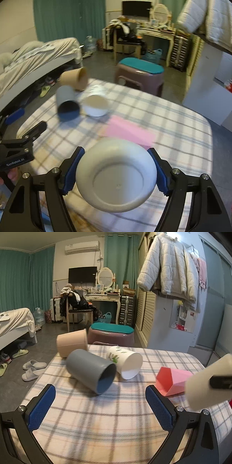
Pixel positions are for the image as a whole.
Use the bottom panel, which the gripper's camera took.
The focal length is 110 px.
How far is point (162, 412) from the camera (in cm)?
6.9
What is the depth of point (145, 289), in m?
0.73
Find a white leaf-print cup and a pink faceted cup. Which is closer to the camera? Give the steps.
White leaf-print cup: at (126, 363), depth ≈ 24.0 cm
Pink faceted cup: at (172, 382), depth ≈ 18.3 cm
Comparison: 18.3 < 24.0
Answer: pink faceted cup
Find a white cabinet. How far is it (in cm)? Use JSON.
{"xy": [172, 324], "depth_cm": 102.2}
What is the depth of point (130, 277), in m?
2.04
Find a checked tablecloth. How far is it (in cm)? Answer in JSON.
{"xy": [104, 419], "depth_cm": 17.2}
